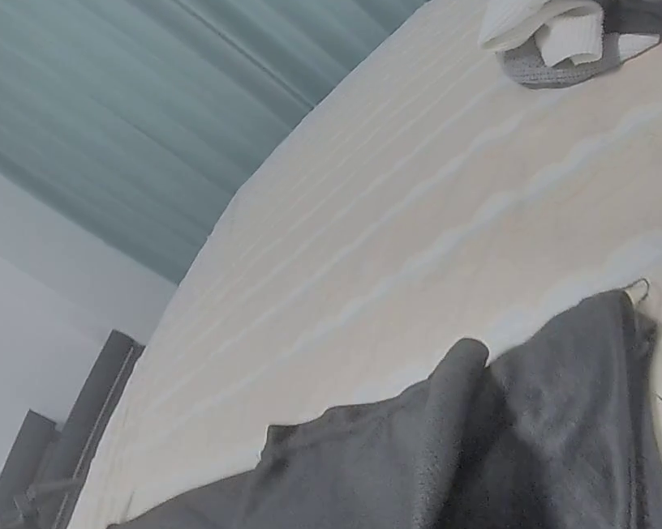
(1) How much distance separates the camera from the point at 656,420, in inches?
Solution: 3.5 in
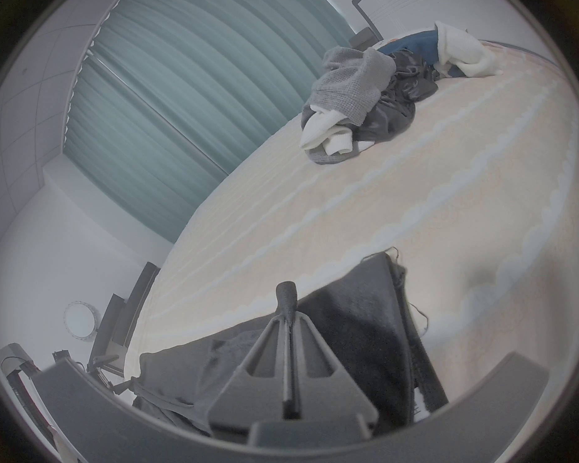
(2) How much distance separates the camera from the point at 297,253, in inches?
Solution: 6.8 in
